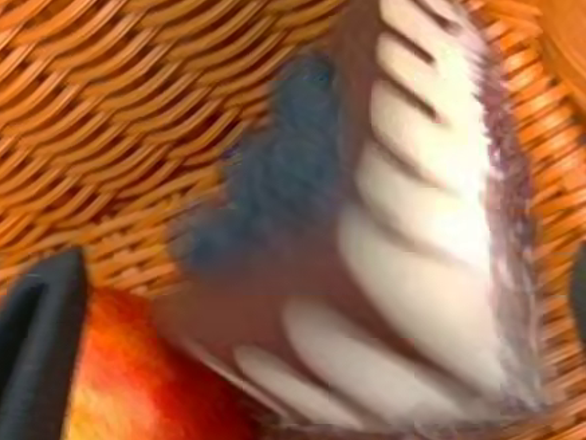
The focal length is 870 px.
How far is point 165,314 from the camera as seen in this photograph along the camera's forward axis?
0.577 feet

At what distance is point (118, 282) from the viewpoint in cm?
24.5

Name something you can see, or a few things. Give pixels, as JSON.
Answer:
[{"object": "chocolate cake slice", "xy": [402, 264]}]

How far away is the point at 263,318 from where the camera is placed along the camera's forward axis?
0.510 ft

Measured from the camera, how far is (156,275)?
0.241 m

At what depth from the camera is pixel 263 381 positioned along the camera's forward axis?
0.530ft

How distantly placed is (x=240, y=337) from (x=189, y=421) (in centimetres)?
2.3

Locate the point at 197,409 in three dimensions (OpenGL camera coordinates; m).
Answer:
(-0.019, -0.038, -0.173)

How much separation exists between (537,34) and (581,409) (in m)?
0.086

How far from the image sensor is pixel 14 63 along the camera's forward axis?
0.193 m

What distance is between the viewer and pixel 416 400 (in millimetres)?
146

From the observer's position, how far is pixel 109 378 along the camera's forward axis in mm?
165

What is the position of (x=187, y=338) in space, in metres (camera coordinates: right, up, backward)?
(-0.021, -0.024, -0.172)

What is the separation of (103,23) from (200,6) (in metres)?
0.021
